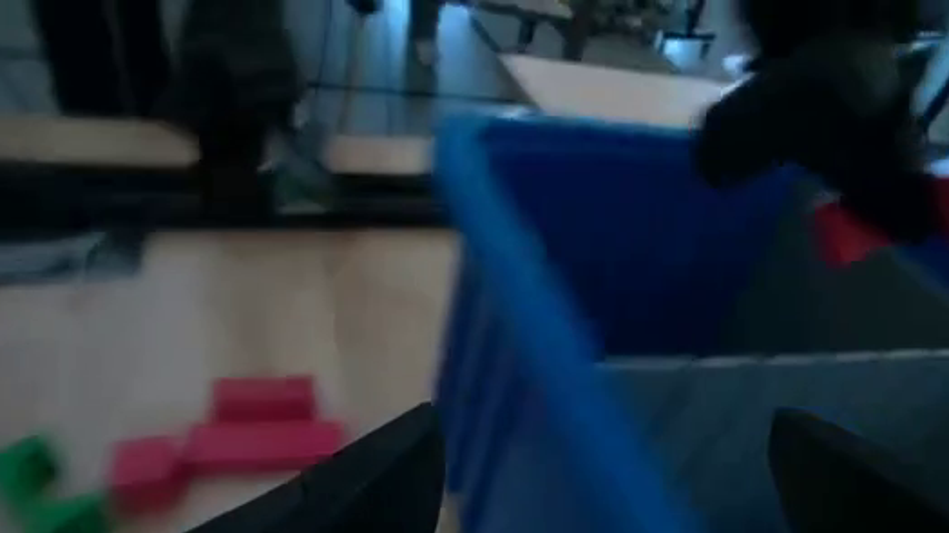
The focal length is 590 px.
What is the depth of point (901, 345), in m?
0.337
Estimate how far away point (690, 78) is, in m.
1.258
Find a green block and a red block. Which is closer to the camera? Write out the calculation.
Green block: at (69, 517), depth: about 28.8 cm
Red block: at (250, 399), depth: about 36.3 cm
Depths: 28.8 < 36.3
Closer to the camera: green block
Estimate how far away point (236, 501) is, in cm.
34.1
